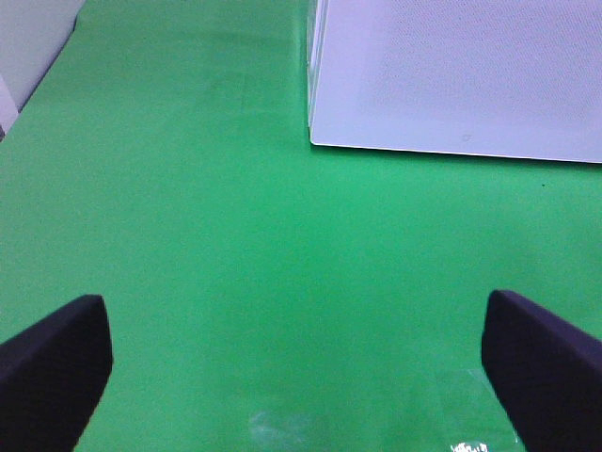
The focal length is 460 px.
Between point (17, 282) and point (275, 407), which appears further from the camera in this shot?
point (17, 282)

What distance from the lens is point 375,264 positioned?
44.1 cm

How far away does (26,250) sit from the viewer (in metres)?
0.428

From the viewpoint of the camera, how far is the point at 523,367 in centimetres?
10.4

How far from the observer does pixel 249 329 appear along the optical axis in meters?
0.388

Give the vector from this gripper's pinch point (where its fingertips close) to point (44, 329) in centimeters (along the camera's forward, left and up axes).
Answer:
(-2.4, 5.2, 0.6)

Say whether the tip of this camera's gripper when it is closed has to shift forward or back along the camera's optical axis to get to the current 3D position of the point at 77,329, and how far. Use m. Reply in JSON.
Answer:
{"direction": "back", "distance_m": 0.018}

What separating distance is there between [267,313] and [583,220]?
0.348 metres

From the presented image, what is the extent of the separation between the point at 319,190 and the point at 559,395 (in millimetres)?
413

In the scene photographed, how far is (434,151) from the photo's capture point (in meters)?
0.541

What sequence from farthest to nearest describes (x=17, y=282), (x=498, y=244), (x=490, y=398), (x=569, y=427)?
(x=498, y=244) > (x=17, y=282) > (x=490, y=398) > (x=569, y=427)

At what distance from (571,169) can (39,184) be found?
590 millimetres

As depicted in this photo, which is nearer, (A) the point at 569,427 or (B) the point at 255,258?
(A) the point at 569,427

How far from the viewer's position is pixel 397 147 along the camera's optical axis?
21.12 inches

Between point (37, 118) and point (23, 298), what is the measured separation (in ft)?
0.837

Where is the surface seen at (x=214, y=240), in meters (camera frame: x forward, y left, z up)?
(0.449, 0.082, -0.034)

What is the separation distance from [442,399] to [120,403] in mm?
241

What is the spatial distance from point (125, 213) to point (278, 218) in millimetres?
153

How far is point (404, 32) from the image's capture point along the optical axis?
17.24 inches

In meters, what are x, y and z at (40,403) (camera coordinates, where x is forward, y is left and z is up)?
(0.090, 0.050, -0.038)

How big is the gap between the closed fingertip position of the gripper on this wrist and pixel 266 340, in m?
0.275

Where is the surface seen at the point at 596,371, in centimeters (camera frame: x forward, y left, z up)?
(8.2, -5.2, -2.9)

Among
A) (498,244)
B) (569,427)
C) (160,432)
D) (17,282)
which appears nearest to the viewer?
(569,427)

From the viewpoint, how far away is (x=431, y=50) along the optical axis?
1.477ft

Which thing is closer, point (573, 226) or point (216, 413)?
point (216, 413)

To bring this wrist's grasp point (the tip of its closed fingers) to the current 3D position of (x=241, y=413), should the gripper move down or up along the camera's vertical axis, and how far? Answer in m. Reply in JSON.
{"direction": "down", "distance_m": 0.121}

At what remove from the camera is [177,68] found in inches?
25.39
